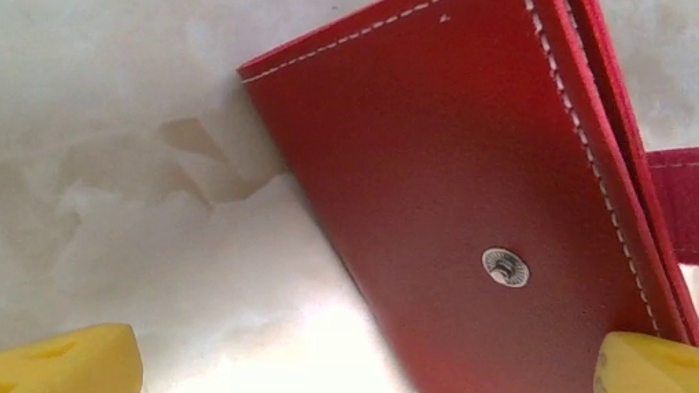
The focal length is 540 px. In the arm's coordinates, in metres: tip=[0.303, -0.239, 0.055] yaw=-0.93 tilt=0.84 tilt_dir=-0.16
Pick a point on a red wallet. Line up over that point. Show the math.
Red wallet: at (451, 125)
Going straight down, the gripper lands at: (259, 318)
Error right in the image ≈ 0.006 m
Error up in the image ≈ 0.039 m
Image right, in the arm's axes = (cos(yaw), sin(yaw)) = (cos(-0.93), sin(-0.93)) = (0.598, -0.802)
Image up, in the arm's axes = (-sin(yaw), cos(yaw)) = (0.802, 0.598)
Move = error right · image right + error up · image up = 0.006 · (0.598, -0.802) + 0.039 · (0.802, 0.598) = (0.035, 0.019) m
New position = tip + move = (0.303, -0.239) + (0.035, 0.019) = (0.338, -0.220) m
Length of the move = √(0.035² + 0.019²) = 0.040 m
Lined up already (within 0.02 m)? 0.040 ≥ 0.02, so no
